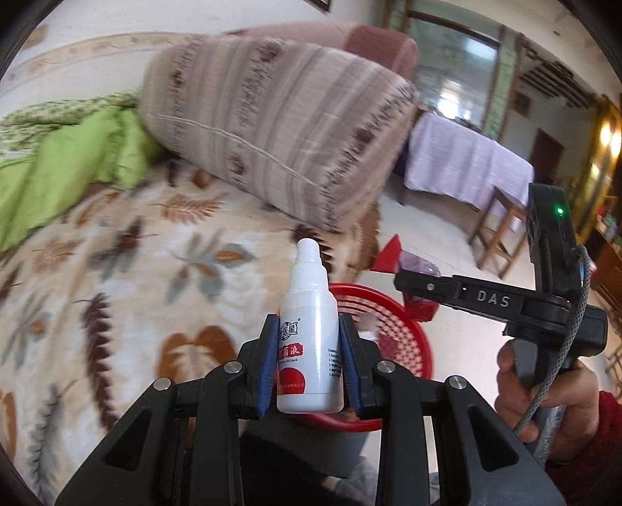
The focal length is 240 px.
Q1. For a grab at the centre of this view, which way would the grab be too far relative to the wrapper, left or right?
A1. Left.

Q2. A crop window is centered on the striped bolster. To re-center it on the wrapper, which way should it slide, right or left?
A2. Right.

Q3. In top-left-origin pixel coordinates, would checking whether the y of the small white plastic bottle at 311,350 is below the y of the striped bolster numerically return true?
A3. No.

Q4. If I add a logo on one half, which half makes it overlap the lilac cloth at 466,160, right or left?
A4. Right.

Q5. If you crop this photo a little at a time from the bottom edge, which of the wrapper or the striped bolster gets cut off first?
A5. The wrapper.

